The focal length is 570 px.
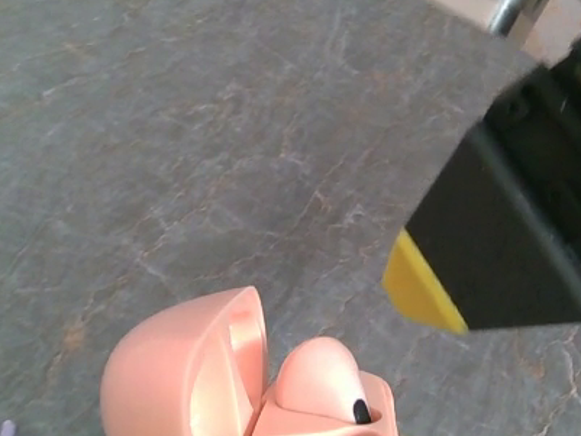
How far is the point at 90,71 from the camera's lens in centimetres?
46.8

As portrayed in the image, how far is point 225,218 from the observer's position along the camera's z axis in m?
0.395

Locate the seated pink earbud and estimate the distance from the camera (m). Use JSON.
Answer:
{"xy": [322, 377], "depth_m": 0.079}

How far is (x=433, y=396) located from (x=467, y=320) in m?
0.192

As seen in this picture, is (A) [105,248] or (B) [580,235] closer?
(B) [580,235]

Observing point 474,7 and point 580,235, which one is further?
point 474,7

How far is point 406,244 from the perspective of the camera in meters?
0.168

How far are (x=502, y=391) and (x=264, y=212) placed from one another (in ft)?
0.647

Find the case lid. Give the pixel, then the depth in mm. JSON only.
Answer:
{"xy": [177, 397], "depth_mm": 61}

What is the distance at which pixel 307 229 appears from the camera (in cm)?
40.2

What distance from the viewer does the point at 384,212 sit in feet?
1.404

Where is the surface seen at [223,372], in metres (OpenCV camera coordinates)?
(-0.009, 0.020, 0.073)

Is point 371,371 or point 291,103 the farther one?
point 291,103

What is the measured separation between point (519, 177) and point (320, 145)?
1.043ft

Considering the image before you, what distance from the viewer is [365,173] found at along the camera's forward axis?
452 millimetres

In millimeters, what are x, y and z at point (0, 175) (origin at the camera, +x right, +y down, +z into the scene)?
(-189, -27, 381)

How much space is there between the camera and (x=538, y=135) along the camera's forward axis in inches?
5.89

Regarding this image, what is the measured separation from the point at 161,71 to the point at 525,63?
39.0 cm

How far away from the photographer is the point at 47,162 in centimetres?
39.5
